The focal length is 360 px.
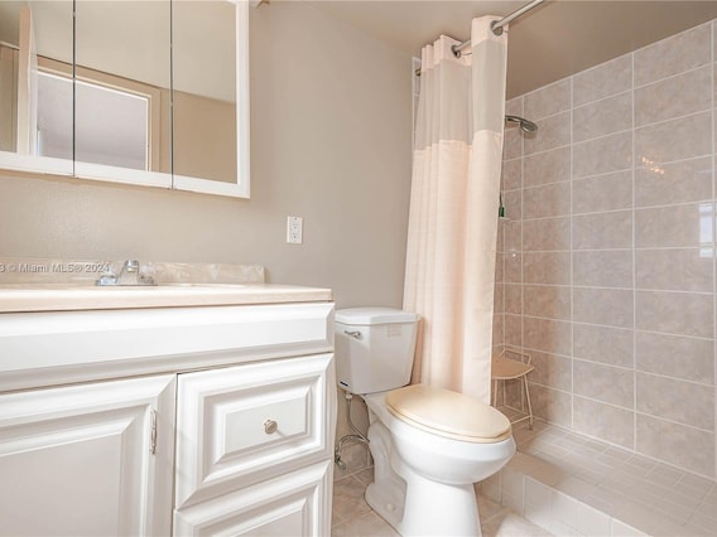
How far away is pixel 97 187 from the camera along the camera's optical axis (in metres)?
1.12

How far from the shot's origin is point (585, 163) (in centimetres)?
209

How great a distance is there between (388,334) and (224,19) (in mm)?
1363

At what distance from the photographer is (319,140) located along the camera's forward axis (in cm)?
159

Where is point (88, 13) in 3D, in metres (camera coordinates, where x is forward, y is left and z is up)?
(1.11, 0.84, 0.79)

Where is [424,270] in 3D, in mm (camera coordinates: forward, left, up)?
(1720, -311, -9)

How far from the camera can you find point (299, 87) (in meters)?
1.53

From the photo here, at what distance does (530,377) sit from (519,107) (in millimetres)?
1751

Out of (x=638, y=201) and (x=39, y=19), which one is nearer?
(x=39, y=19)

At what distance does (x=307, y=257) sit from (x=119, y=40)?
3.19 feet

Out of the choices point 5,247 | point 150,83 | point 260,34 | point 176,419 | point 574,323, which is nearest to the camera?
point 176,419

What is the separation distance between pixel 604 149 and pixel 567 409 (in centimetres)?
148

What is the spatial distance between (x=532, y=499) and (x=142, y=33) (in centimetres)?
224

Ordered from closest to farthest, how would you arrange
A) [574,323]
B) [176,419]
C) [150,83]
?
[176,419] < [150,83] < [574,323]

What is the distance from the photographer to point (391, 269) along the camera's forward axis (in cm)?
184

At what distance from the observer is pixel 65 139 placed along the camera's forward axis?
1065 mm

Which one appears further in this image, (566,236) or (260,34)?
(566,236)

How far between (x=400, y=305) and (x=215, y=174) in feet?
3.53

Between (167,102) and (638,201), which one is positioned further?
(638,201)

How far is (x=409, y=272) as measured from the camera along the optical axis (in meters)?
1.78

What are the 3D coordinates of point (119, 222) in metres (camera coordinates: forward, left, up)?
(1.15, 0.77, 0.15)

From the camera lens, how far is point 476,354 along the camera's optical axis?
60.3 inches

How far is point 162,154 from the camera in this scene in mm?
1215
